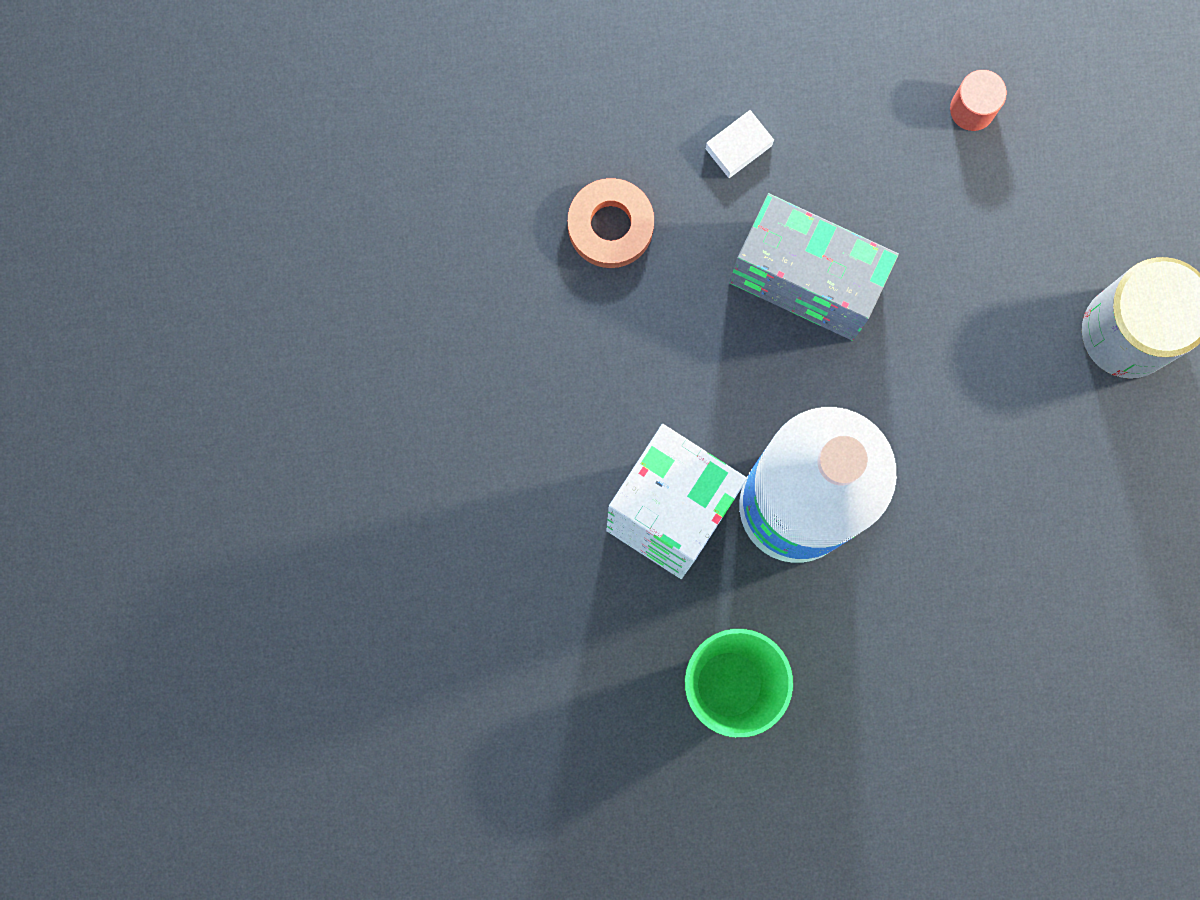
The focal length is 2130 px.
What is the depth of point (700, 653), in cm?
153.4
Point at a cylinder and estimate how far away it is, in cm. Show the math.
Position in the image: (978, 100)
Edges: (960, 126), (995, 74)
Apparent span = sqrt((995 - 960)^2 + (126 - 74)^2) = 63 px
Real span: about 4.9 cm
Distance from the camera = focal length * real span / apparent span = 2130 * 4.9 / 63 = 165.7 cm
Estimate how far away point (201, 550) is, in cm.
163.9
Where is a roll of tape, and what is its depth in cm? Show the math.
Position in the image: (622, 200)
Edges: (611, 178), (611, 267)
Apparent span = 267 - 178 = 89 px
Real span: about 7.0 cm
Distance from the camera = focal length * real span / apparent span = 2130 * 7.0 / 89 = 167.5 cm
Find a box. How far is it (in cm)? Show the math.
Position in the image: (812, 267)
Edges: (747, 237), (877, 298)
Apparent span = sqrt((877 - 747)^2 + (298 - 237)^2) = 144 px
Real span: about 10.5 cm
Distance from the camera = focal length * real span / apparent span = 2130 * 10.5 / 144 = 155.3 cm
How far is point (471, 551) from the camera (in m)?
1.640
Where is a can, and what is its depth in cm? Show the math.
Position in the image: (1144, 318)
Edges: (1121, 276), (1171, 360)
Apparent span = sqrt((1171 - 1121)^2 + (360 - 276)^2) = 98 px
Real span: about 7.1 cm
Distance from the camera = focal length * real span / apparent span = 2130 * 7.1 / 98 = 154.3 cm
